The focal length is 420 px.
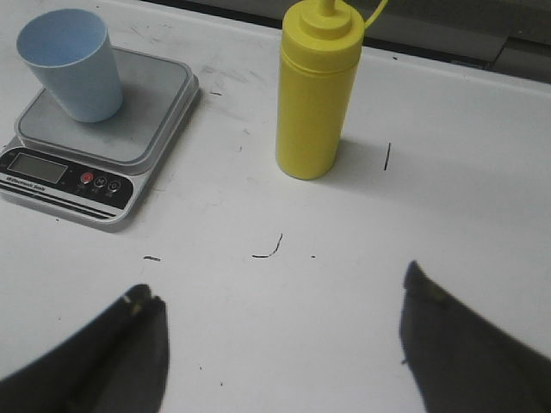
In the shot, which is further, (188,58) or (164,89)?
(188,58)

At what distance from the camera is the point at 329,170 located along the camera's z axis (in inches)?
17.70

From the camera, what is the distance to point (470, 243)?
40.9 centimetres

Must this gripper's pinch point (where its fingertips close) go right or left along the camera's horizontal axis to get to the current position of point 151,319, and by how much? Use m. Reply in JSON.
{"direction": "left", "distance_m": 0.033}

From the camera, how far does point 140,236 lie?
0.402 m

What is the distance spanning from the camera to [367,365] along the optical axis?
34.9 cm

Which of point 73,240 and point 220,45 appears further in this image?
point 220,45

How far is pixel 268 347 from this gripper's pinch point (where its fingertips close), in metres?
0.256

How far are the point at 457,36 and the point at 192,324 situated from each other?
445 millimetres

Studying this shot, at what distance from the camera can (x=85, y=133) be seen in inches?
16.44

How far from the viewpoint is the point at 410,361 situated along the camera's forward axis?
0.358ft

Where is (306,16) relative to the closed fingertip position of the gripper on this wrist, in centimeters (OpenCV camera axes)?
(2.1, -15.9, 18.4)

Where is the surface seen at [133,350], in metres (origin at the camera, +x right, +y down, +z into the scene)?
(-0.031, 0.034, 0.094)

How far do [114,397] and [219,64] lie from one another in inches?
19.20

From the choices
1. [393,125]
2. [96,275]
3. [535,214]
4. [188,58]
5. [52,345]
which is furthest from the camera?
[188,58]

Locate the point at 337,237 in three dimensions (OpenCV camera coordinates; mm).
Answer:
(63, 39, 410)

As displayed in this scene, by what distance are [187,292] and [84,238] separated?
0.112m

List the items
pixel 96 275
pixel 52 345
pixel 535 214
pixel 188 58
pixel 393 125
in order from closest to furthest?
pixel 52 345 → pixel 96 275 → pixel 535 214 → pixel 393 125 → pixel 188 58

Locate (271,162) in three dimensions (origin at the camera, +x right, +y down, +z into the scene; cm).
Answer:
(-0.1, -3.7, 45.2)

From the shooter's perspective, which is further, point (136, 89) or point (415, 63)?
point (415, 63)

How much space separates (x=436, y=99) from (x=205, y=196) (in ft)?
0.978

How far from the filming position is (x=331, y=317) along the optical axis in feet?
1.209

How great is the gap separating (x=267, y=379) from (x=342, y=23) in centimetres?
27.6

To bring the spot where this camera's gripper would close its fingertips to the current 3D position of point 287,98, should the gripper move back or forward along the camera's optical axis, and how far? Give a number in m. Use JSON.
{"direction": "forward", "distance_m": 0.238}

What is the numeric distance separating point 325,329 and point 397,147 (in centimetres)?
21.8

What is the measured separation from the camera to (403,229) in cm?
41.6

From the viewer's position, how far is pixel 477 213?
427mm
